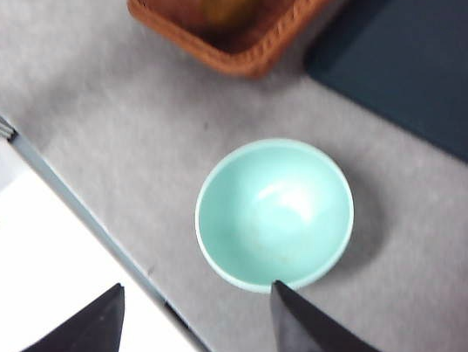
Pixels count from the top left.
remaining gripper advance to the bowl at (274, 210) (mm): 217
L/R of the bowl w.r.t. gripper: right
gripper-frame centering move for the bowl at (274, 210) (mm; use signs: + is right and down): 70, 62
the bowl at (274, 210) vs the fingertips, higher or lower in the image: higher
